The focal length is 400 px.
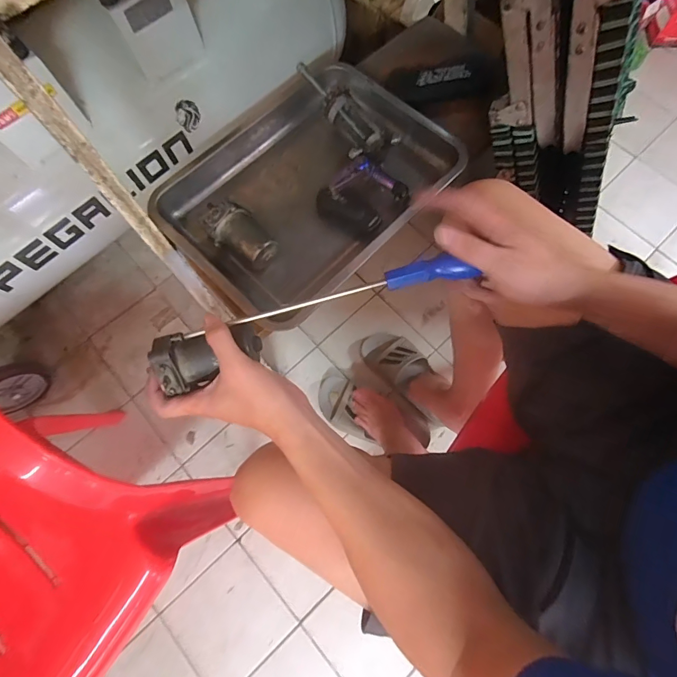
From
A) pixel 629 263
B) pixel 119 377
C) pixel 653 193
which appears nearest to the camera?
pixel 629 263

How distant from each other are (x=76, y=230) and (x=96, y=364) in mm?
353

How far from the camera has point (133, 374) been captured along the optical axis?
36.75 inches

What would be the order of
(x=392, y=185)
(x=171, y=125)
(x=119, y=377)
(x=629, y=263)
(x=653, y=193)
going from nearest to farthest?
(x=629, y=263), (x=392, y=185), (x=171, y=125), (x=119, y=377), (x=653, y=193)

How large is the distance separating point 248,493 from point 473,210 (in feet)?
1.112

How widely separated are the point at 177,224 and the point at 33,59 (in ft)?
0.903

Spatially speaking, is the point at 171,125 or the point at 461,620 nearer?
the point at 461,620

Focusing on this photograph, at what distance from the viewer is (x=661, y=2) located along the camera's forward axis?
3.670 ft

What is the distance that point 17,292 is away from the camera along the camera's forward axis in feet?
2.306

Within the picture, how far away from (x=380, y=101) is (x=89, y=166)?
421mm

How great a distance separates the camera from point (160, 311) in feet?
3.224

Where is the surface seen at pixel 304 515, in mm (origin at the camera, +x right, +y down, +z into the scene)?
(-33, 172, 389)

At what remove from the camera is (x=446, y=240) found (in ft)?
1.087

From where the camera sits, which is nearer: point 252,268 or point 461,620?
point 461,620

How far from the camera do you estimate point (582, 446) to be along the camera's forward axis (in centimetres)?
41.1

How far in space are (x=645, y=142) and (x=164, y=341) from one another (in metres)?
1.313

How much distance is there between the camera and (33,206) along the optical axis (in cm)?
65.1

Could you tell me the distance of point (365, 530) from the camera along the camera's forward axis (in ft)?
1.082

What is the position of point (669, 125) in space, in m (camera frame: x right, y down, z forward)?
(0.898, -0.579, 1.066)

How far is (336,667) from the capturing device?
2.458 feet

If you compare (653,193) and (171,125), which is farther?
(653,193)

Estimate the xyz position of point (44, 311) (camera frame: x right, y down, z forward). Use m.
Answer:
(-0.711, -0.065, 0.973)

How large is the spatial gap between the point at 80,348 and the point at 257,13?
2.741 ft
